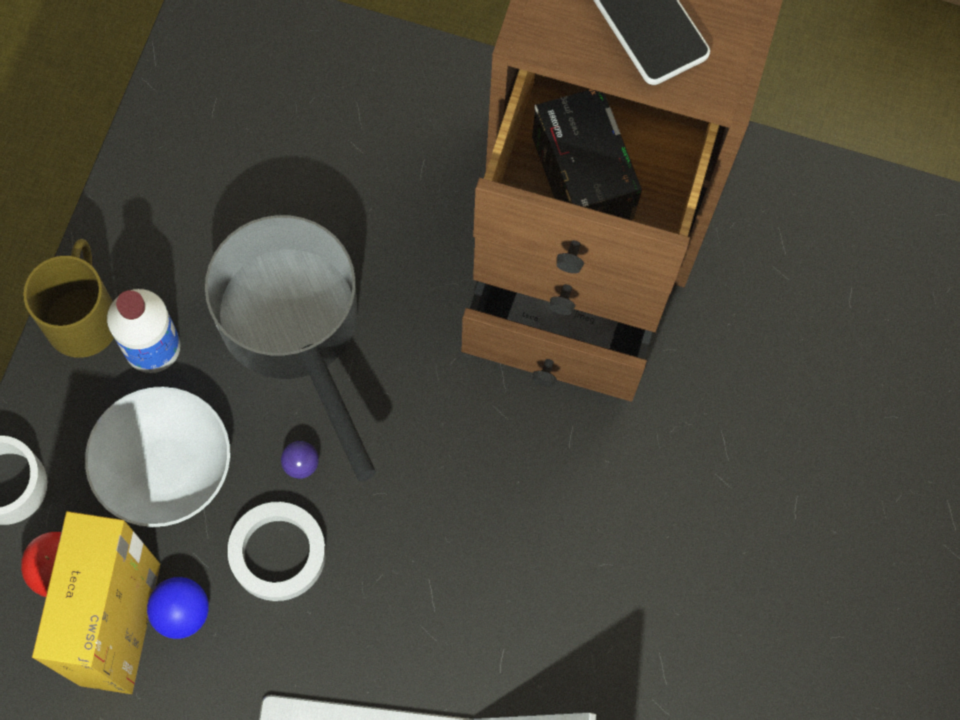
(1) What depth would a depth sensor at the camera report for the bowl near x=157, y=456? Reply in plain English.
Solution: Relative to the camera, the bowl near x=157, y=456 sits at a depth of 1.91 metres.
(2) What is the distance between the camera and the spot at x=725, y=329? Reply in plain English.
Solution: From the lens, the spot at x=725, y=329 is about 1.98 metres away.
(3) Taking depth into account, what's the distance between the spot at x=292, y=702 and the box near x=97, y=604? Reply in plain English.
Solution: The actual distance between the spot at x=292, y=702 and the box near x=97, y=604 is close to 0.29 metres.
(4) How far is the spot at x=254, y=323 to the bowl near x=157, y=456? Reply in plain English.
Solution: The real-world distance between the spot at x=254, y=323 and the bowl near x=157, y=456 is approximately 0.19 metres.
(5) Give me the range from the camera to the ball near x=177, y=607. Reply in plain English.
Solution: The estimated depth of the ball near x=177, y=607 from the camera is 1.79 metres.
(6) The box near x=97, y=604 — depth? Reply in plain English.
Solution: The box near x=97, y=604 sits 1.63 metres from the camera.
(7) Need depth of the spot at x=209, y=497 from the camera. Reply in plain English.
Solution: Measured from the camera, the spot at x=209, y=497 is 1.86 metres away.
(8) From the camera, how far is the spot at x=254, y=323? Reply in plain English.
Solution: The spot at x=254, y=323 lies at roughly 1.96 metres from the camera.
